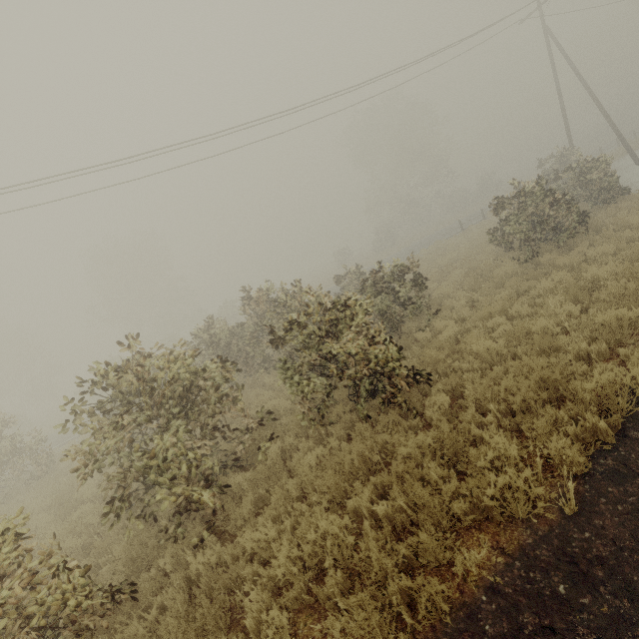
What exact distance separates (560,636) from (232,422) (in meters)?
9.04

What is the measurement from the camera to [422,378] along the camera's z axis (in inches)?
248

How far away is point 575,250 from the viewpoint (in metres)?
10.0

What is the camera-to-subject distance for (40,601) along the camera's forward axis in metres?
3.81

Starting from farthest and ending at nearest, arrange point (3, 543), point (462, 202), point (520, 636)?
1. point (462, 202)
2. point (3, 543)
3. point (520, 636)

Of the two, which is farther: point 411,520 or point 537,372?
point 537,372

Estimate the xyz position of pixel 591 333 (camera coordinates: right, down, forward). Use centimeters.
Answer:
(524, 28, 615)

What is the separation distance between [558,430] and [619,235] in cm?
856

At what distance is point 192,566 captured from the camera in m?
4.79

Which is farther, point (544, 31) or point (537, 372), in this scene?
point (544, 31)

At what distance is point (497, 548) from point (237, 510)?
4.05 metres

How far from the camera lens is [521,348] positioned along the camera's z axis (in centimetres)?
656

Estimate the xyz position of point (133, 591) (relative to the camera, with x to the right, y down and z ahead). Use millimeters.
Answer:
(-2702, 3948, 4637)

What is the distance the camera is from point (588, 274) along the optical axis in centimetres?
793

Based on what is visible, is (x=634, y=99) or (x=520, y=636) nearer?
(x=520, y=636)

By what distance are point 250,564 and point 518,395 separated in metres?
4.82

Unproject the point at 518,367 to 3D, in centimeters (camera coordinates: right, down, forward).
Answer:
(368, 89, 590)

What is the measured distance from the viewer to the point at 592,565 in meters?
3.14

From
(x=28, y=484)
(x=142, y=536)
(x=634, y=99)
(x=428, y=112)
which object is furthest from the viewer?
(x=634, y=99)

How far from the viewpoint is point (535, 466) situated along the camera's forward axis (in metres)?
4.36

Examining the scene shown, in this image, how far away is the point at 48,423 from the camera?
31.2 m

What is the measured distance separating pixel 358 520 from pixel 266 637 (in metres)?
1.78
